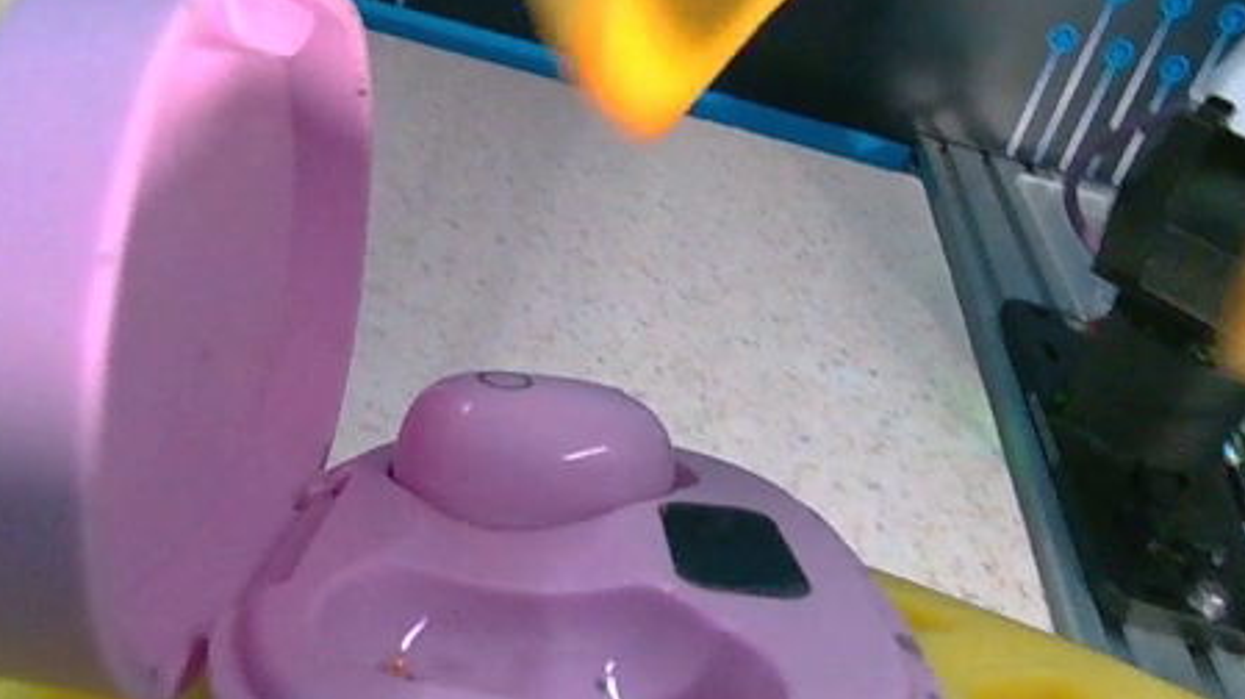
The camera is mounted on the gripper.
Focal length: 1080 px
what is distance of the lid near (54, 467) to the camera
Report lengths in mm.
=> 40 mm
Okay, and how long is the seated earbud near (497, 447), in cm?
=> 2.1 cm
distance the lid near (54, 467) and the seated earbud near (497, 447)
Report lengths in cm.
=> 3.9 cm
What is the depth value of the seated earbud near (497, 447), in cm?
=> 7.6 cm
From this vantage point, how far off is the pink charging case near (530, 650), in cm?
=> 6.1 cm
